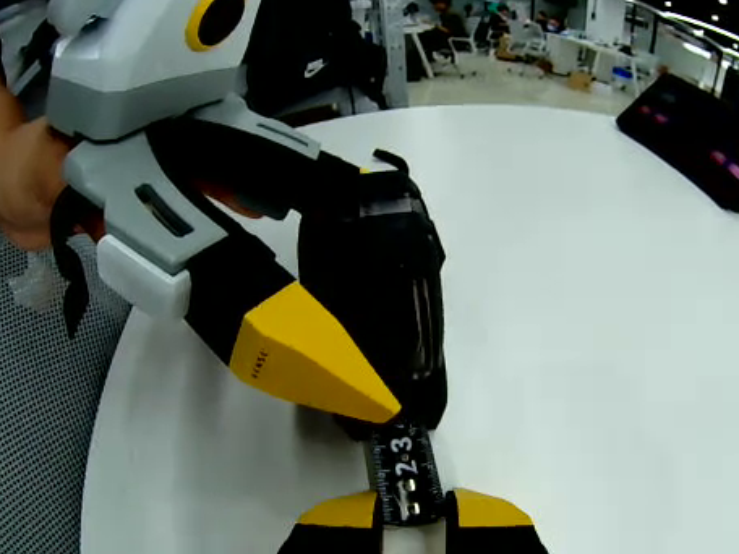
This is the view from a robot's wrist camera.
1. Figure out whether the spot at x=605, y=253 or the spot at x=368, y=138 is nearer the camera.
The spot at x=605, y=253 is closest.
2. distance from camera to the spot at x=509, y=281?
It's roughly 19.2 cm from the lens.
3. Please report the distance between the lens and the spot at x=376, y=373.
Roughly 11.4 cm from the viewpoint.
